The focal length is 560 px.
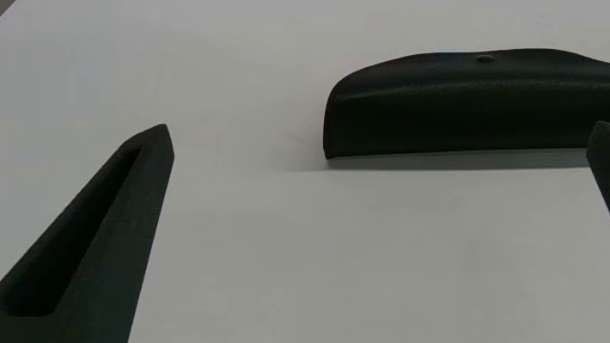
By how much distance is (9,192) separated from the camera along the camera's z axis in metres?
0.30

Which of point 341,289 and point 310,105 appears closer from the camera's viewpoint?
point 341,289

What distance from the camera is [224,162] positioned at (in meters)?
0.31

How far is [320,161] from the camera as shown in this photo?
0.30 meters

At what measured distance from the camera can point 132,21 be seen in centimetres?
44.6

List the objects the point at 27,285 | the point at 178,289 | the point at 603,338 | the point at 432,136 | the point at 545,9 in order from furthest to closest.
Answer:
the point at 545,9
the point at 432,136
the point at 178,289
the point at 603,338
the point at 27,285

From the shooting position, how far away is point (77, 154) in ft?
1.06

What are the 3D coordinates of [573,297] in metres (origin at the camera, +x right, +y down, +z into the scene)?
(0.111, 0.052, 0.220)

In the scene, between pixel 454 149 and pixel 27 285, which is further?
pixel 454 149

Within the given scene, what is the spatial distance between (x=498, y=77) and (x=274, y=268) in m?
0.15

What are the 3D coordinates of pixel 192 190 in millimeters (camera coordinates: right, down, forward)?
(-58, 10, 291)

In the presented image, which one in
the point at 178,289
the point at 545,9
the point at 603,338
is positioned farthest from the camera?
the point at 545,9

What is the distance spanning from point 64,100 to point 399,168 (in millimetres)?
223

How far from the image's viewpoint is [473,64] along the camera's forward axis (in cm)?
28.9

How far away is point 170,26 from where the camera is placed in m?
0.43

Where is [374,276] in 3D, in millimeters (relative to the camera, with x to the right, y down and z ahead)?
(30, 45, 240)

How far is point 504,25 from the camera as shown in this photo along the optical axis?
0.39 meters

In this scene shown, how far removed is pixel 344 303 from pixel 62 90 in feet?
0.83

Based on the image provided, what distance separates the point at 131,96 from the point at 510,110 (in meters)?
0.23

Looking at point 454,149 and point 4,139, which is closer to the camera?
point 454,149

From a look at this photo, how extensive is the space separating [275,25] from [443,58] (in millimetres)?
161

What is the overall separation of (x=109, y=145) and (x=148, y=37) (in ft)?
0.42

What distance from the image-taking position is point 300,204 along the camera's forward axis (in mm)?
277
